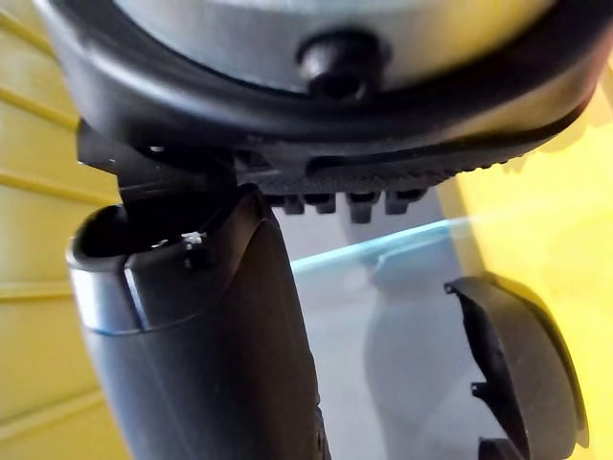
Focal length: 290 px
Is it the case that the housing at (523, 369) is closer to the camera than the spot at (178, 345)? No
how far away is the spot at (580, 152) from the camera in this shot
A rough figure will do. Around 120 millimeters
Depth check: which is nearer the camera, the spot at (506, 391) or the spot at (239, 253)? The spot at (239, 253)
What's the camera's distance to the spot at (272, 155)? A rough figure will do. Around 66 millimeters
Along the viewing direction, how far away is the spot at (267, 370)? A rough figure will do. Around 70 millimeters
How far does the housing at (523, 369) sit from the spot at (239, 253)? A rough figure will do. Around 115 millimeters
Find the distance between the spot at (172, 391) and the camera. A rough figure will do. Around 60 millimeters
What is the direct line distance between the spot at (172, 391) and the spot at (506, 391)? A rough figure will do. Around 150 millimeters
